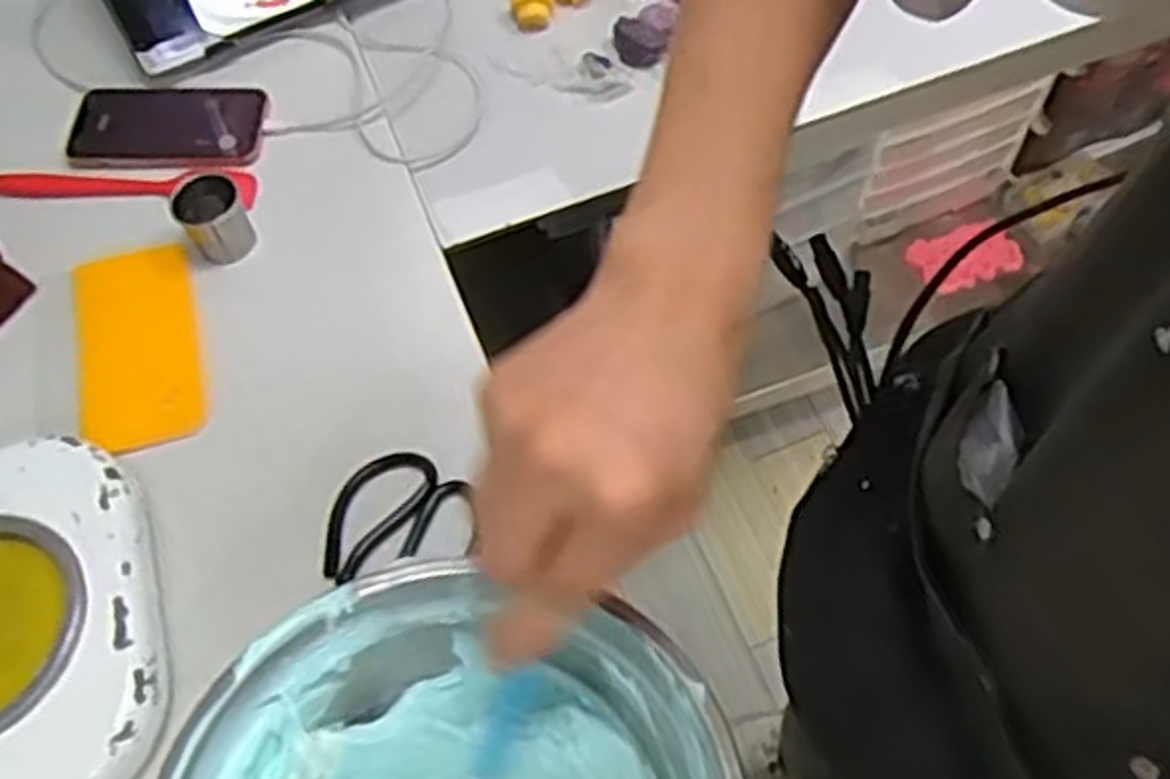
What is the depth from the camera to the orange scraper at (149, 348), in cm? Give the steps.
Edges: (124, 252), (148, 450)
Physical size across the view: about 13.5 cm
Size in the image = sqrt((148 - 124)^2 + (450 - 252)^2) = 199 px
Focal length: about 1130 px
Depth = focal length * physical size / size in the image = 1130 * 13.5 / 199 = 76.7 cm
